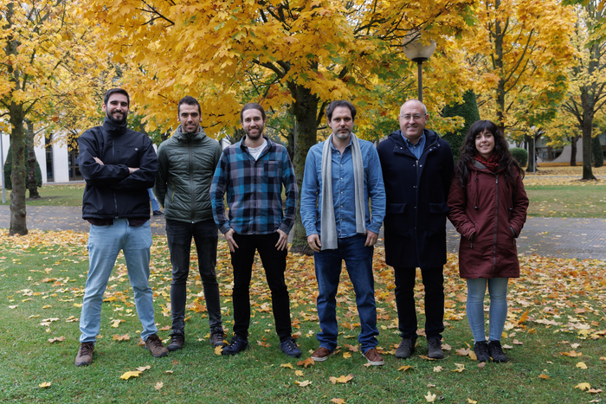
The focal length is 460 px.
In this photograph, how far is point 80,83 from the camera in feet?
42.4

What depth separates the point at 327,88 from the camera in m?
6.53

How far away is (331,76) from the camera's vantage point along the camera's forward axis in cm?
684

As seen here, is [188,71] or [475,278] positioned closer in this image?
[475,278]

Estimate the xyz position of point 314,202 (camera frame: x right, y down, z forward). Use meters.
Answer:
(0.10, 0.00, 3.92)

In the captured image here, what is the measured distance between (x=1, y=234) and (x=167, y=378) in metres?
10.9

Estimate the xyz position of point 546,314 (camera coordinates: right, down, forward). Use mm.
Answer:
(2710, 1252, 5109)

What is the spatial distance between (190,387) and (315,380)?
94cm

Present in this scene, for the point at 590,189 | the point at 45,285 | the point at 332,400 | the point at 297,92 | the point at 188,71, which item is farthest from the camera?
the point at 590,189

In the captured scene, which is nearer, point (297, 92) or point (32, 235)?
point (297, 92)

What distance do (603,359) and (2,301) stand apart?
6.60 meters

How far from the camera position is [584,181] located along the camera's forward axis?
25.8m

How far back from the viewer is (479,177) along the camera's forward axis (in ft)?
12.5

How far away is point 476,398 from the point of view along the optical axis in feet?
10.4

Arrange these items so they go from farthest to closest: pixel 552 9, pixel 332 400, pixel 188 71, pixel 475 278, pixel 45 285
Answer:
pixel 552 9 > pixel 45 285 > pixel 188 71 > pixel 475 278 > pixel 332 400

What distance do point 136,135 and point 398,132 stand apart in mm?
2324

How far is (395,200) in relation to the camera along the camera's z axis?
154 inches

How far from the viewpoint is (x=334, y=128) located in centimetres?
383

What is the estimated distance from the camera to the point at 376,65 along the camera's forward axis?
23.2 ft

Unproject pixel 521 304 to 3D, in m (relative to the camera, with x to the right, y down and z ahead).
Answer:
(2.63, 1.23, 5.52)

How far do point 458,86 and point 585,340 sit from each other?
282 inches

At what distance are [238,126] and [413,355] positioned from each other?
14.2 feet

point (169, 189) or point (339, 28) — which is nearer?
point (169, 189)
